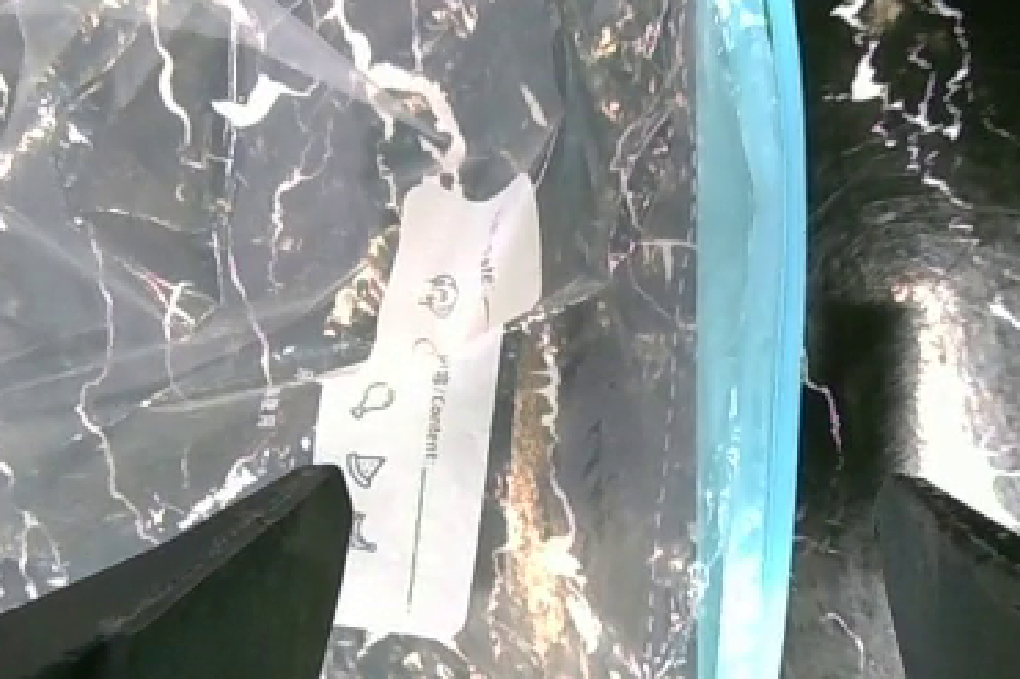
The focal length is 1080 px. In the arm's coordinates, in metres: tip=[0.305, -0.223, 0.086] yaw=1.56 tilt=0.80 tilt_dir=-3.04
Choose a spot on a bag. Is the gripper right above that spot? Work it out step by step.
Bag: pixel (405, 182)
Going straight down, the gripper lands at: (656, 436)
Offset right in the image ≈ -0.055 m
Offset up in the image ≈ 0.052 m
Image right, in the arm's axes = (cos(yaw), sin(yaw)) = (cos(1.56), sin(1.56)) = (0.011, 1.000)
Image up, in the arm's axes = (-sin(yaw), cos(yaw)) = (-1.000, 0.011)
Move = offset right · image right + offset up · image up = -0.055 · (0.011, 1.000) + 0.052 · (-1.000, 0.011) = (-0.053, -0.054) m
Goal = tip + move = (0.305, -0.223) + (-0.053, -0.054) = (0.252, -0.277) m
Length of the move = √((-0.053)² + (-0.054)²) = 0.076 m
Lined up (within 0.02 m)? 0.076 ≥ 0.02, so no
